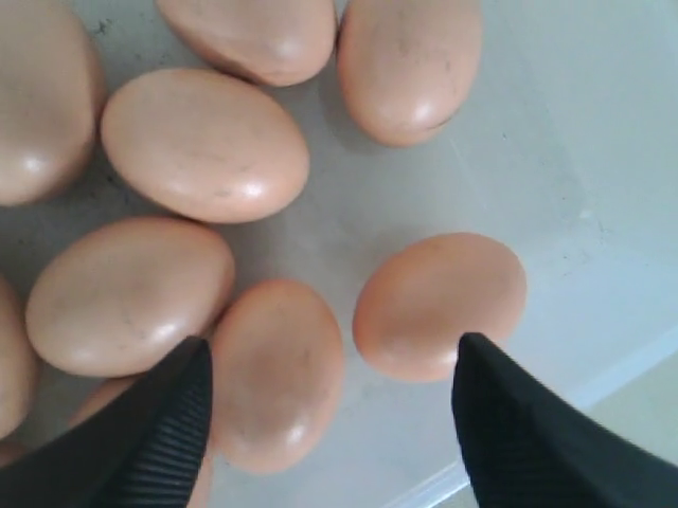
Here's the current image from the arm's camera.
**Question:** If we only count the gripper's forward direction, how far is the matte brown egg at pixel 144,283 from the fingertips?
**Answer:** 19 mm from the fingertips.

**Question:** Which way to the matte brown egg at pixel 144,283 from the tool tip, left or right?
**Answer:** Left, I think.

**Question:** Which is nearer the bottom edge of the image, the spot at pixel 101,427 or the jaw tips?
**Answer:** The spot at pixel 101,427 is nearer the bottom of the image than the jaw tips.

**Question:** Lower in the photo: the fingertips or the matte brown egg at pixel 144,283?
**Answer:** The fingertips are lower in the photo.

